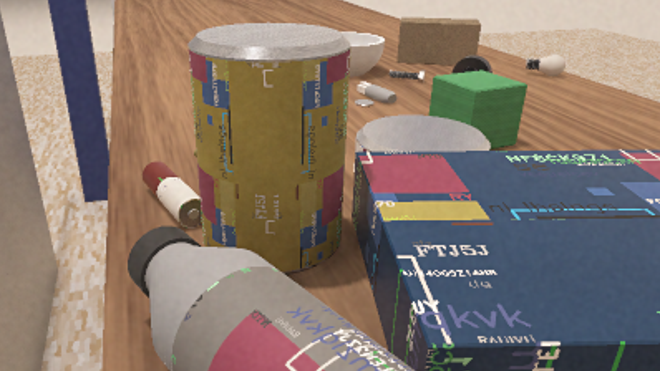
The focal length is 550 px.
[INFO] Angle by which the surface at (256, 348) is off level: 32 degrees
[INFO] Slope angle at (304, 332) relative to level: 3 degrees
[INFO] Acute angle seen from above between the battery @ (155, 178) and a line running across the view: 56 degrees
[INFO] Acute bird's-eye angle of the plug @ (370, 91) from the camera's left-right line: 57 degrees
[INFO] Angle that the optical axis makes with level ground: 24 degrees
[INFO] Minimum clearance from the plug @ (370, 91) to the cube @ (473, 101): 8.5 centimeters
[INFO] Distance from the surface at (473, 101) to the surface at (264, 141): 22.5 centimeters
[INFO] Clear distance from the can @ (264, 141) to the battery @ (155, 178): 0.6 centimeters
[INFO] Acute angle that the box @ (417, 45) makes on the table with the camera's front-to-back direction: 83 degrees
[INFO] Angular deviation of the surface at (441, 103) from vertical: 0 degrees
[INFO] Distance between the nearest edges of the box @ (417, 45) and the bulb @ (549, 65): 5.9 centimeters
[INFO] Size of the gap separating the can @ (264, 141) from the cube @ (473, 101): 15.8 centimeters
